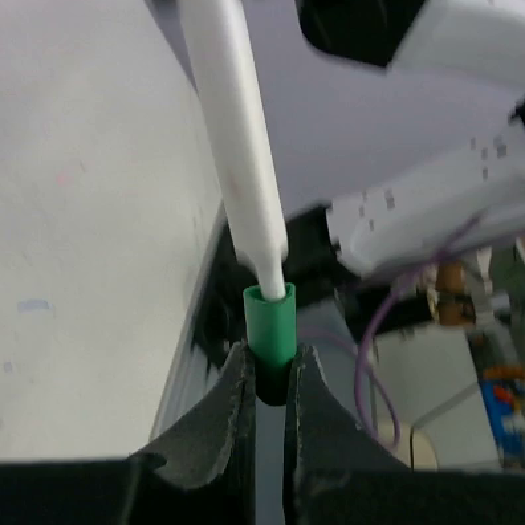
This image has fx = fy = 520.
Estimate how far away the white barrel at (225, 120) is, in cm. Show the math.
Actual size: about 1.3 cm
Edge pixels: (205, 125), (263, 111)
Size in pixels = sqrt((263 - 205)^2 + (125 - 111)^2) = 60 px
Distance = focal length * actual size / size in pixels = 520 * 1.3 / 60 = 11.3 cm
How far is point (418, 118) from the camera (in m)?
0.754
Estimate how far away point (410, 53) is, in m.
0.305
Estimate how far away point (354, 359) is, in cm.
100.8
